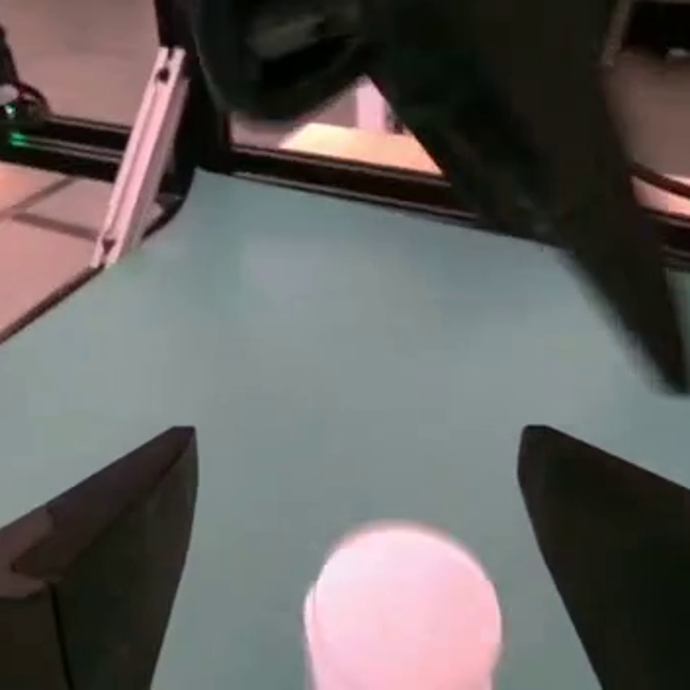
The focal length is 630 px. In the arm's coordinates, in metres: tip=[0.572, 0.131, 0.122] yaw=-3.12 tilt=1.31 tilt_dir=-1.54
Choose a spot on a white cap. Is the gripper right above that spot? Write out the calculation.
White cap: at (403, 614)
Going straight down, the gripper lands at: (351, 559)
Gap right in the image: about 0.010 m
Gap up in the image: about -0.011 m
Image right, in the arm's axes = (cos(yaw), sin(yaw)) = (cos(-3.12), sin(-3.12)) = (-1.000, -0.022)
Image up, in the arm's axes = (-sin(yaw), cos(yaw)) = (0.022, -1.000)
Move = gap right * image right + gap up * image up = 0.010 * (-1.000, -0.022) + (-0.011) * (0.022, -1.000) = (-0.010, 0.011) m
Target = tip + move = (0.572, 0.131) + (-0.010, 0.011) = (0.562, 0.142) m
Length of the move = sqrt((-0.010)^2 + 0.011^2) = 0.015 m
Lined up (within 0.02 m)? 0.015 < 0.02, so yes
